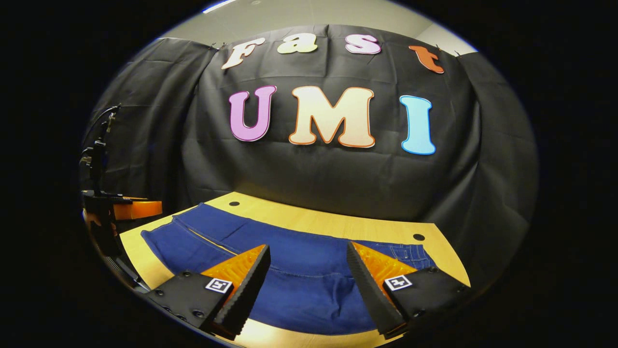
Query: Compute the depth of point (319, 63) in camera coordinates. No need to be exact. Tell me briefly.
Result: 21 inches from the camera.
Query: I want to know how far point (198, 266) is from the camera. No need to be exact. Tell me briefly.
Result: 10 inches from the camera.
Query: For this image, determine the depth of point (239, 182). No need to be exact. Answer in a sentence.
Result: It's 31 inches away.
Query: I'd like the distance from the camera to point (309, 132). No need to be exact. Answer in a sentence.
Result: I'd say 25 inches.
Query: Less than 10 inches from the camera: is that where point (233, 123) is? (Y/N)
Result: N
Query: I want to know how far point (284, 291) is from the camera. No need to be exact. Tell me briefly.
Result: Roughly 10 inches from the viewpoint.
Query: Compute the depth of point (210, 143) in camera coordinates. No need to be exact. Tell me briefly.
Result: Roughly 31 inches.
